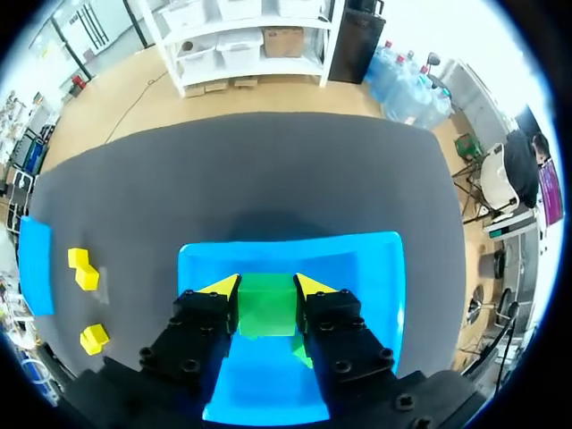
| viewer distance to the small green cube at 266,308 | 10 centimeters. |
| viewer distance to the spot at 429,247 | 19 centimeters. |
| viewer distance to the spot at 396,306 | 11 centimeters. |
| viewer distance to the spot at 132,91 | 127 centimeters. |
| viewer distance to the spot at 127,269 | 18 centimeters. |
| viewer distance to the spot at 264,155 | 22 centimeters. |
